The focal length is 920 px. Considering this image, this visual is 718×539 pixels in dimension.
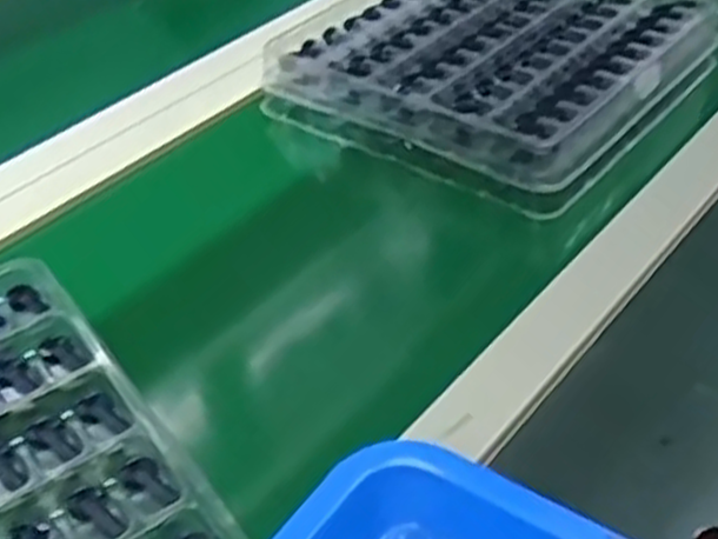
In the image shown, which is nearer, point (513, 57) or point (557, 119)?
point (557, 119)

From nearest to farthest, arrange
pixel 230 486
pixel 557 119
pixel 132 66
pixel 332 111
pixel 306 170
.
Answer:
1. pixel 557 119
2. pixel 332 111
3. pixel 306 170
4. pixel 230 486
5. pixel 132 66

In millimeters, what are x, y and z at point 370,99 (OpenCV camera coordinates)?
(8, -117, 634)

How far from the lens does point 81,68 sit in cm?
156.1

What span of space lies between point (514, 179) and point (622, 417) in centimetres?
18.9

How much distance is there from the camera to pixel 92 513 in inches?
15.68

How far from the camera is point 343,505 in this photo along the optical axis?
1.248 feet

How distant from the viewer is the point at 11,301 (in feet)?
1.645

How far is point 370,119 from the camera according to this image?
63.1cm

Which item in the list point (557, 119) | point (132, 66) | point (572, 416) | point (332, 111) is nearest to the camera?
point (572, 416)

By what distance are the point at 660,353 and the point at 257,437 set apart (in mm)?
732

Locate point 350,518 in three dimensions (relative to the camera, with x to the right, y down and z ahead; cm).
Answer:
(-0.3, 10.2, 38.2)

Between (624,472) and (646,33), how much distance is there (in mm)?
364

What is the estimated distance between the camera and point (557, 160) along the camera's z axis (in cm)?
56.1

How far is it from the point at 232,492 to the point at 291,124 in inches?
22.64

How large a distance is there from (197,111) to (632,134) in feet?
1.084

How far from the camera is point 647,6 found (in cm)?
69.8

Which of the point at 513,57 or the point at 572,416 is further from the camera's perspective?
the point at 513,57

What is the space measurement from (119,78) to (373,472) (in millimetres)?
1343

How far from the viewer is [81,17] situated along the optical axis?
4.893ft

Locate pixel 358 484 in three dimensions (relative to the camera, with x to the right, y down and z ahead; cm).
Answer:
(0.0, 8.9, 38.5)

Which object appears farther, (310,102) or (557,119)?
(310,102)

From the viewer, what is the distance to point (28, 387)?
1.482 ft
